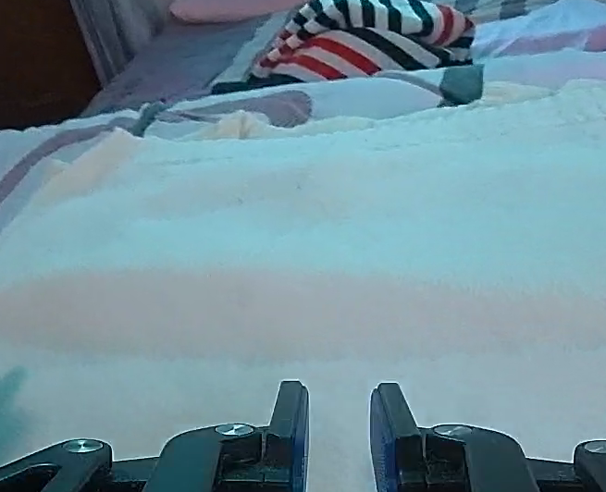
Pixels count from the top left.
The estimated depth of the surface at <265, 265> from the camera is 11 in.
Measured from the camera, the closer of the surface at <300, 360> and the surface at <388, 142> is the surface at <300, 360>.
The camera is separated from the surface at <574, 411> by 7 in.
The surface at <292, 270> is at a depth of 11 in.
In this image, the depth of the surface at <272, 166> is roughly 14 in.
A straight line from the surface at <300, 360> to the surface at <292, 270> would be 2 in long.
The estimated depth of the surface at <513, 197> from the camera is 11 in.
